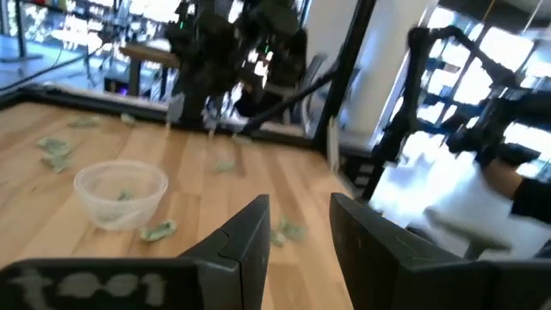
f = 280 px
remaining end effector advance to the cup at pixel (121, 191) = 10.2 inches
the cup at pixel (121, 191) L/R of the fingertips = left
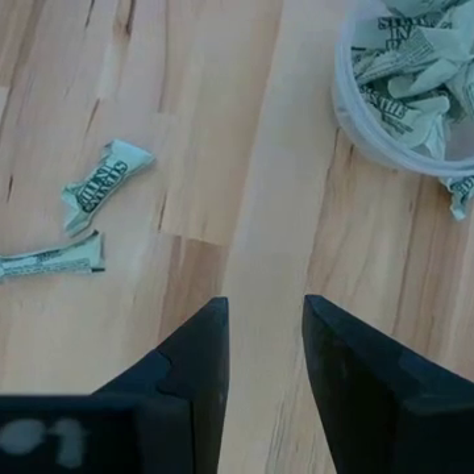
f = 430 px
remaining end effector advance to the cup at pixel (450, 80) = 4.3 inches
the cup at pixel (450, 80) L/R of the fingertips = right
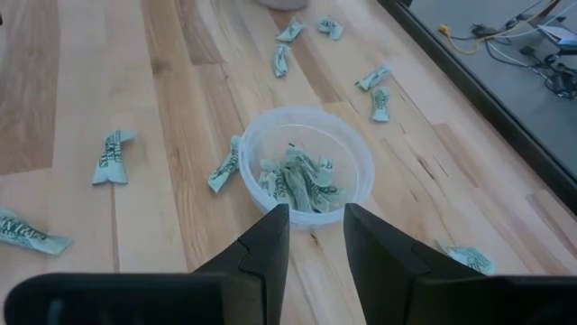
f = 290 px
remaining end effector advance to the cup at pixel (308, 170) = 5.6 inches
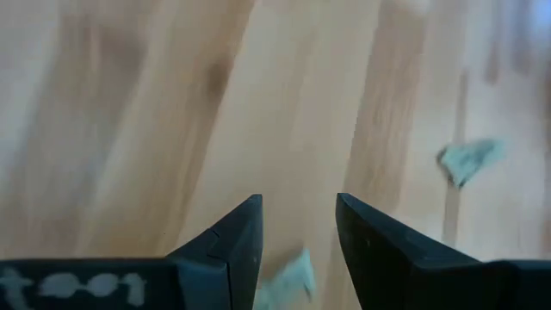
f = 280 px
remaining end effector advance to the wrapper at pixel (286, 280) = 1.1 inches
